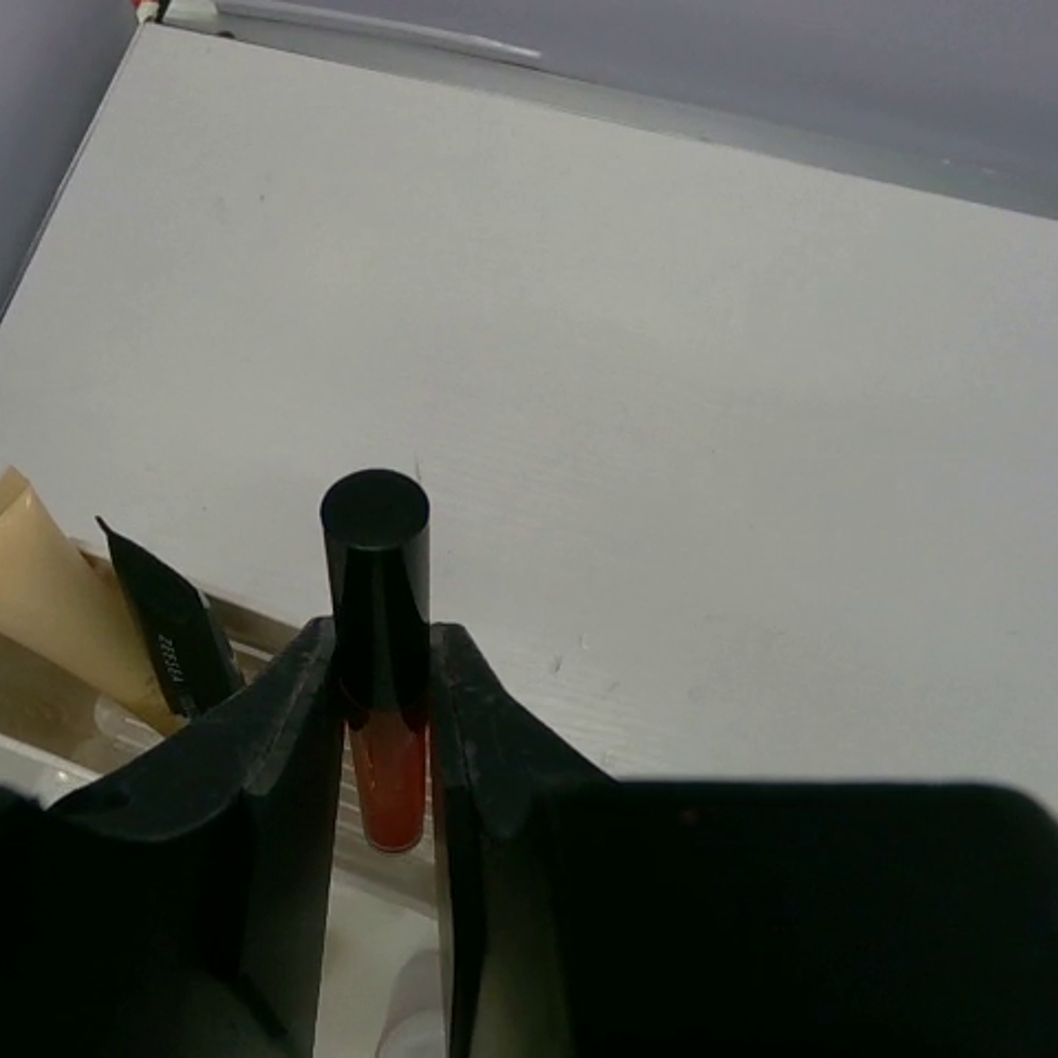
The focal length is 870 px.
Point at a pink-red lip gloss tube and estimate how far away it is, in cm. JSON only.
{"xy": [373, 508], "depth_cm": 10.8}
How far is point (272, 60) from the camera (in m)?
0.40
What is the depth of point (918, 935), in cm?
3.0
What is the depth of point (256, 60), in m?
0.40
